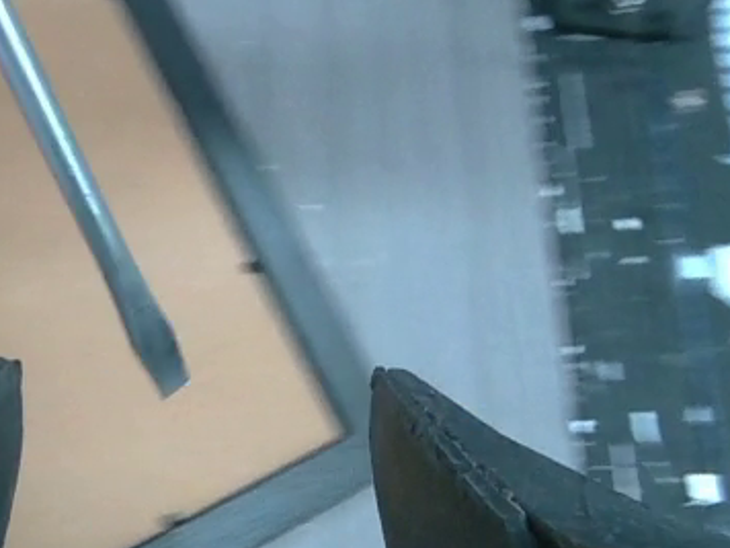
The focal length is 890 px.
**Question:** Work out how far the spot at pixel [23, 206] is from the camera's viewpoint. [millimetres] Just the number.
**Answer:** 295

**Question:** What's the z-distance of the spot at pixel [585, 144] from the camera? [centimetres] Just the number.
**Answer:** 42.0

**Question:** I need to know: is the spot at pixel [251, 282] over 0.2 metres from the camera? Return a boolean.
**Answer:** True

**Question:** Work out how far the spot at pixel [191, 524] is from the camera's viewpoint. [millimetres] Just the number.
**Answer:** 282

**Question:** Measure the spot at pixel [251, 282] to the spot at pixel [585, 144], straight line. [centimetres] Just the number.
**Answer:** 18.1

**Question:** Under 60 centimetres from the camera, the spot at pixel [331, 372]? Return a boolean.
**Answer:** True

